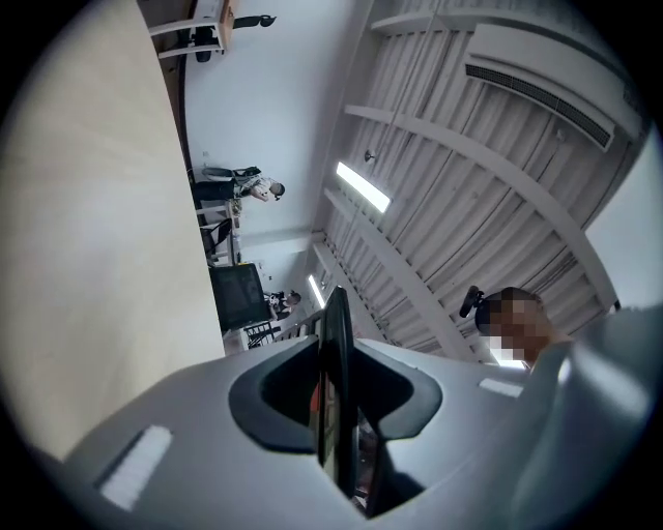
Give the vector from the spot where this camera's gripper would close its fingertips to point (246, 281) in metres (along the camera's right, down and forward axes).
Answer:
(-0.736, 0.108, 1.128)

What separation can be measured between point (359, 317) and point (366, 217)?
83.92 inches

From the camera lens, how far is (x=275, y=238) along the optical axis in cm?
387.9

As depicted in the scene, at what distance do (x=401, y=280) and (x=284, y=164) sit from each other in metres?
2.96

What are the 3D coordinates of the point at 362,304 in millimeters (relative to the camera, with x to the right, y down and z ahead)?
(715, 992, 3524)

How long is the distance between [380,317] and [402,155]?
9.975ft

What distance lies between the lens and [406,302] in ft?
8.30

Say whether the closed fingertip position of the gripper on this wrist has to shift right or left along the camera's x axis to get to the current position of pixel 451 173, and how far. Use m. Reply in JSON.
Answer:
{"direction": "right", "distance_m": 1.438}

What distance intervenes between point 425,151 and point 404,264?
1669 millimetres

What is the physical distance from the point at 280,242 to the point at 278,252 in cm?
33.7

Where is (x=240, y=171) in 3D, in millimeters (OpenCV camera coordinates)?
(-1390, -1404, 2014)

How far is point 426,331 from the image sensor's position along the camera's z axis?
222.9 centimetres

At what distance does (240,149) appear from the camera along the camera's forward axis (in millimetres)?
2112

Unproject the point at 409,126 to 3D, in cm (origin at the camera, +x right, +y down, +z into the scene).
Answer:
(95.7, -165.8, 143.1)

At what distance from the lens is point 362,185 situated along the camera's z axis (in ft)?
6.52

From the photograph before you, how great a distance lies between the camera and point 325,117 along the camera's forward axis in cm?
227.7

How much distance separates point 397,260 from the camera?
93.64 inches

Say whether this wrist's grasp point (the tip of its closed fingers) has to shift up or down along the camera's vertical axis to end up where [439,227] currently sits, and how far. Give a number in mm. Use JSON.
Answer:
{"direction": "up", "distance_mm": 514}

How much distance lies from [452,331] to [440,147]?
2402 mm

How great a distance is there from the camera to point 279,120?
202.9cm

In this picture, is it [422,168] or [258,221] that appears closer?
[422,168]

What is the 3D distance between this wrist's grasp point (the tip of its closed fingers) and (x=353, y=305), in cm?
355.9

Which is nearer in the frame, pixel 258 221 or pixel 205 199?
pixel 205 199

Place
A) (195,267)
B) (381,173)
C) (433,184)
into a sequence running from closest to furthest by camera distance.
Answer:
(195,267) → (433,184) → (381,173)

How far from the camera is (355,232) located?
332.3cm

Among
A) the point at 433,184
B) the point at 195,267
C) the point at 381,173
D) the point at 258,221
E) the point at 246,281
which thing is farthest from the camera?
the point at 258,221
